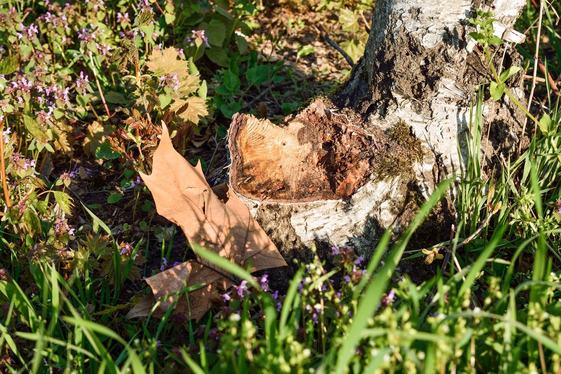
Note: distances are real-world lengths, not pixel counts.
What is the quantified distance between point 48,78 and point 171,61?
0.69 meters

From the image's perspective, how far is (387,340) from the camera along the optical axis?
3.56 ft

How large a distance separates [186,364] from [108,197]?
1.16 metres

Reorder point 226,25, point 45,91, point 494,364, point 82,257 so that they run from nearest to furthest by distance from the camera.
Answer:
point 494,364, point 82,257, point 45,91, point 226,25

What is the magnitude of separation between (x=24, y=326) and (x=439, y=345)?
5.29ft

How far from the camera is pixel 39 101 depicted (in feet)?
8.61

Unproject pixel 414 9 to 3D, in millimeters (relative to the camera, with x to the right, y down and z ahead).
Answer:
(590, -779, 2021)

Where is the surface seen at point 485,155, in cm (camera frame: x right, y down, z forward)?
(97, -15, 217)

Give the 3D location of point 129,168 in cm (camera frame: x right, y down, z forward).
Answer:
(-78, -10, 238)

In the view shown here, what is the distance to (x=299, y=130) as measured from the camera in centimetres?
210

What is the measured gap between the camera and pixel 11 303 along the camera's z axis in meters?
1.52

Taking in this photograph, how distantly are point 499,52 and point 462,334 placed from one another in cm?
141

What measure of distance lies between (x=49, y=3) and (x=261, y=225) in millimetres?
2639

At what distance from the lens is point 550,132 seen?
6.53 feet

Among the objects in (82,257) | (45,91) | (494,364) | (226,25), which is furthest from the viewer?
(226,25)

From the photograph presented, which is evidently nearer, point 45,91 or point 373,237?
point 373,237

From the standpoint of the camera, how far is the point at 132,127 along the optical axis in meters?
2.18

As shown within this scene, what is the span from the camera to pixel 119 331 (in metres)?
1.84

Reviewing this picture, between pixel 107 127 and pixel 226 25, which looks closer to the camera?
pixel 107 127

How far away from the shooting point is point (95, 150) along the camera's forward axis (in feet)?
9.00

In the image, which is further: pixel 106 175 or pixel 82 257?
pixel 106 175

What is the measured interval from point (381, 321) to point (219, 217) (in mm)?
831

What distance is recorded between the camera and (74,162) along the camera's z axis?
9.32 feet
